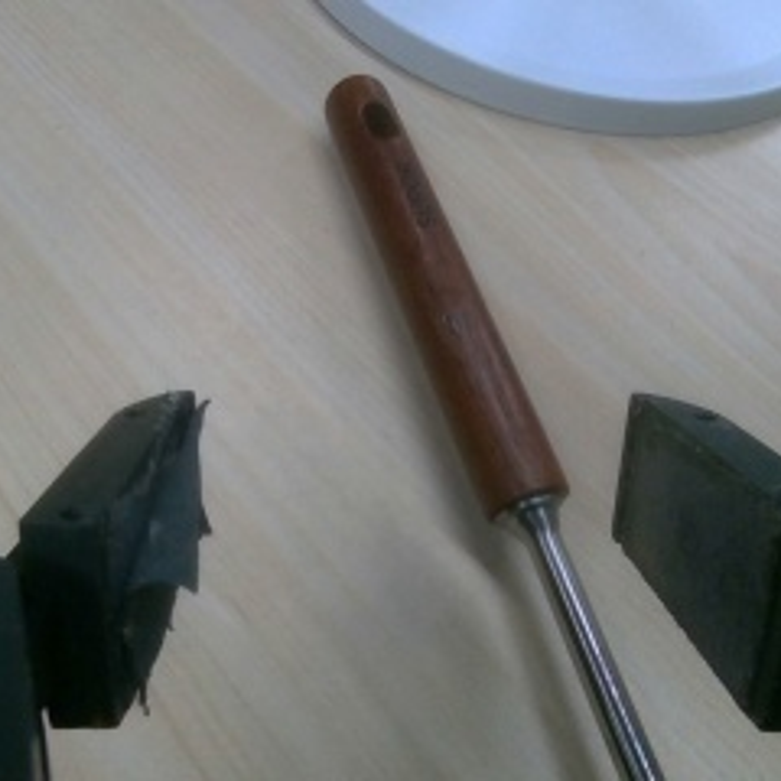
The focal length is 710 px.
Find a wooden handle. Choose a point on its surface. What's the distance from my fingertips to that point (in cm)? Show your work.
Where the fingertips would meet: pixel (399, 431), depth: about 11.2 cm
Wooden handle: pixel (476, 382), depth: about 14.1 cm
Ahead = object depth - fingertip depth = 14.1 - 11.2 = 2.9 cm
Right of the fingertips: about 1.8 cm
Down from the fingertips: about -0.8 cm
Total distance = sqrt(ahead^2 + right^2 + down^2) = sqrt(2.9^2 + 1.8^2 + (-0.8)^2) = 3.5 cm
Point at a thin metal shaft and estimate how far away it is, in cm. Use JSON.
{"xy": [535, 512], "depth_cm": 13.1}
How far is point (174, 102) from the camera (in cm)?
20.0
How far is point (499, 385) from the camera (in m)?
0.140
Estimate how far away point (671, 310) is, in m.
0.178
